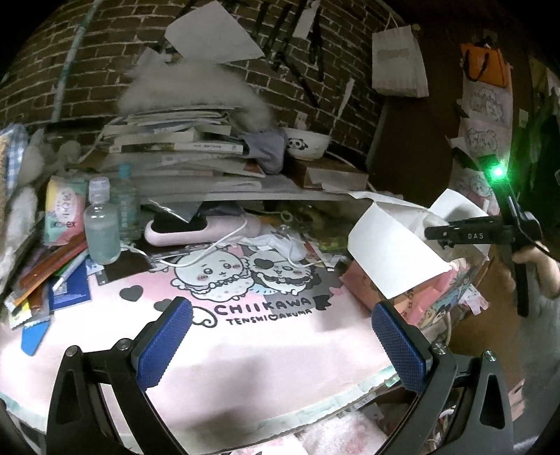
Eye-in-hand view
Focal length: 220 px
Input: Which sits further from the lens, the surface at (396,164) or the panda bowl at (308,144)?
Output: surface at (396,164)
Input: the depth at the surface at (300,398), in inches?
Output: 5.9
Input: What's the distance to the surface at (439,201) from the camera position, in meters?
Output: 0.312
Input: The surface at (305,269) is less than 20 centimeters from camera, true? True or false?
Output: false
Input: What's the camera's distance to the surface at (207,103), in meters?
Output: 0.366
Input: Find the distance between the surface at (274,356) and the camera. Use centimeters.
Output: 18.6
